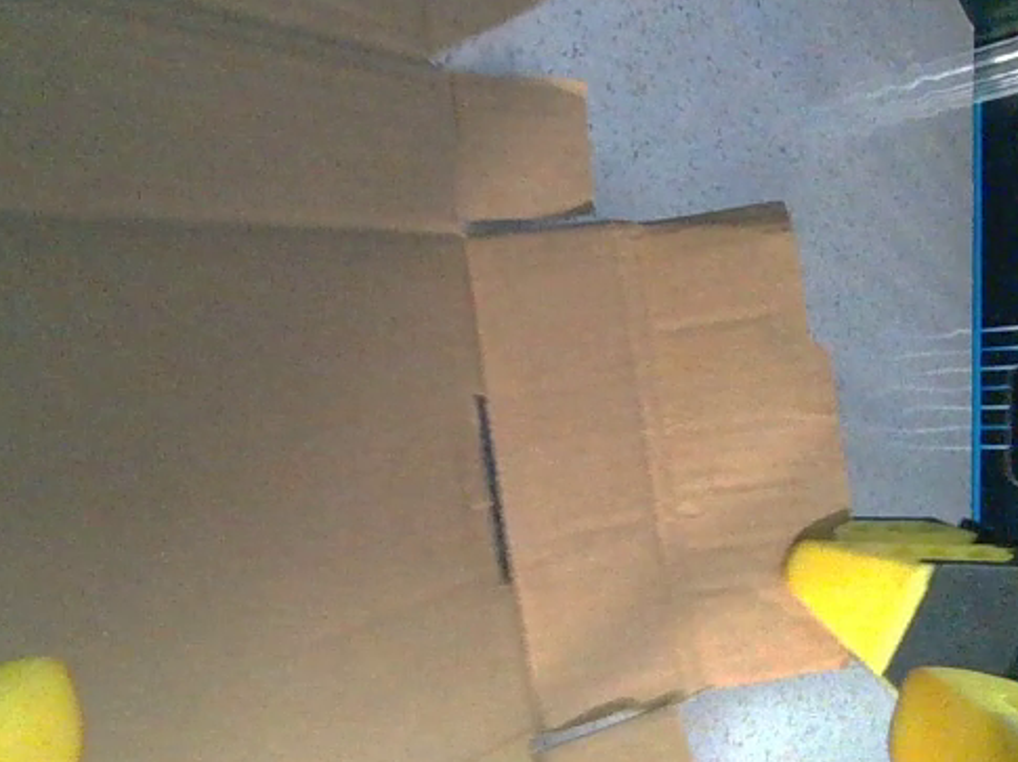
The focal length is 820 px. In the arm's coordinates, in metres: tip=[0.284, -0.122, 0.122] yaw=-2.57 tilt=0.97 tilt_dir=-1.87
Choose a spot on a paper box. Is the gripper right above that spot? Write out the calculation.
Paper box: at (219, 431)
Spot straight below the gripper: (83, 602)
Error right in the picture ≈ 0.030 m
Error up in the picture ≈ 0.037 m
Picture right, in the arm's axes = (cos(yaw), sin(yaw)) = (cos(-2.57), sin(-2.57)) = (-0.841, -0.541)
Picture up, in the arm's axes = (-sin(yaw), cos(yaw)) = (0.541, -0.841)
Move = error right × picture right + error up × picture up = 0.030 × (-0.841, -0.541) + 0.037 × (0.541, -0.841) = (-0.005, -0.047) m
New position = tip + move = (0.284, -0.122) + (-0.005, -0.047) = (0.279, -0.169) m
Length of the move = √((-0.005)² + (-0.047)²) = 0.047 m
Lined up (within 0.02 m)? 0.047 ≥ 0.02, so no
